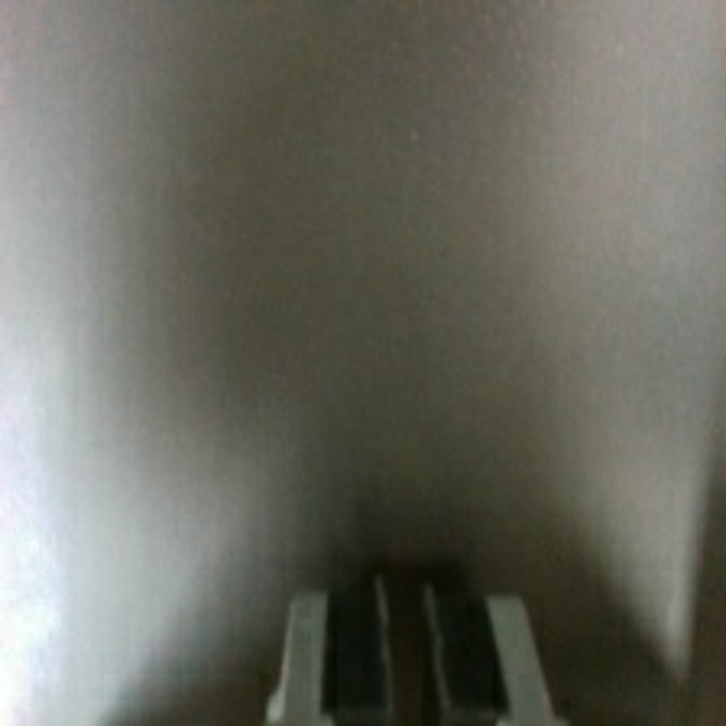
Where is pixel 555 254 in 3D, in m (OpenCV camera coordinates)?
(0.029, -0.009, 0.079)

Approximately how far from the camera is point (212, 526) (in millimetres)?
86

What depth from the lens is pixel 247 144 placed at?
0.08 metres

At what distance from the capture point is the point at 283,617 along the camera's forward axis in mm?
89

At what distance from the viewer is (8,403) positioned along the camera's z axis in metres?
0.08

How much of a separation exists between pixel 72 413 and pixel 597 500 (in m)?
0.09

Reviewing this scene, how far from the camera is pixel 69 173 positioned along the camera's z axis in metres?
0.08

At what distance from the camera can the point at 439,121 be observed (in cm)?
7.6

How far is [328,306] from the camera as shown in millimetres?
80

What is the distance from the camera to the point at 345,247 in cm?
7.8

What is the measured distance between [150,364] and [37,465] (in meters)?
0.02

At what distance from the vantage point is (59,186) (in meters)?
0.08

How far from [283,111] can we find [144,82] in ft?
0.07

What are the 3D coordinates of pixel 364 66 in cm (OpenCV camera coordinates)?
(-0.1, -2.4, 7.4)

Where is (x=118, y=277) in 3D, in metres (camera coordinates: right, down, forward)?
(-0.038, -0.007, 0.079)

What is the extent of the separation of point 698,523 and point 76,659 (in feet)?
0.35

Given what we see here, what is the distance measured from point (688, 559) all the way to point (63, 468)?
0.11 metres
